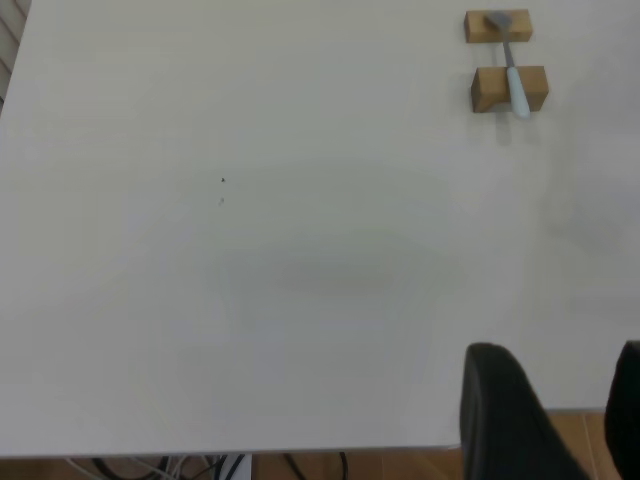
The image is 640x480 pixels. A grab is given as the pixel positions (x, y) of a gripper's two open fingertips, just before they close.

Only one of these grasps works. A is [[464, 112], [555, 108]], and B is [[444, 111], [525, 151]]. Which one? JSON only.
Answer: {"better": "A", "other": "slips"}

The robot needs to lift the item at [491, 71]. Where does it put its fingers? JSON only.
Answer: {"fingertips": [[458, 95], [548, 121]]}

